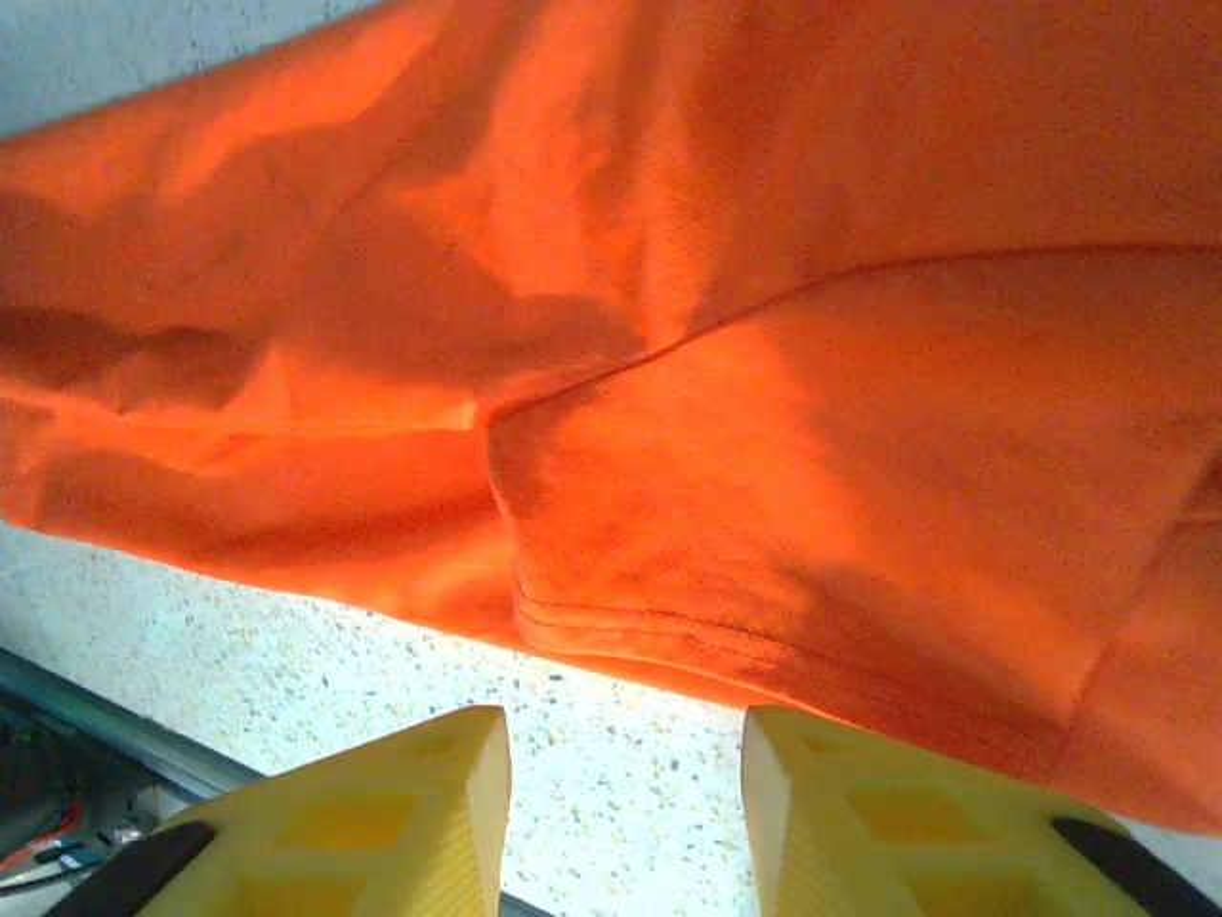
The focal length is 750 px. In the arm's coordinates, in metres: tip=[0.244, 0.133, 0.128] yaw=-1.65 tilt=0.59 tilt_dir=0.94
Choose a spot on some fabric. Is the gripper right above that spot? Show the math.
Fabric: at (718, 348)
Where the gripper would land: (838, 543)
Gap right in the picture ≈ -0.030 m
Gap up in the picture ≈ 0.048 m
Picture right, in the arm's axes = (cos(yaw), sin(yaw)) = (cos(-1.65), sin(-1.65)) = (-0.079, -0.997)
Picture up, in the arm's axes = (-sin(yaw), cos(yaw)) = (0.997, -0.079)
Move = gap right × picture right + gap up × picture up = -0.030 × (-0.079, -0.997) + 0.048 × (0.997, -0.079) = (0.050, 0.026) m
New position = tip + move = (0.244, 0.133) + (0.050, 0.026) = (0.294, 0.159) m
Length of the move = √(0.050² + 0.026²) = 0.056 m
Lined up (within 0.02 m)? 0.056 ≥ 0.02, so no
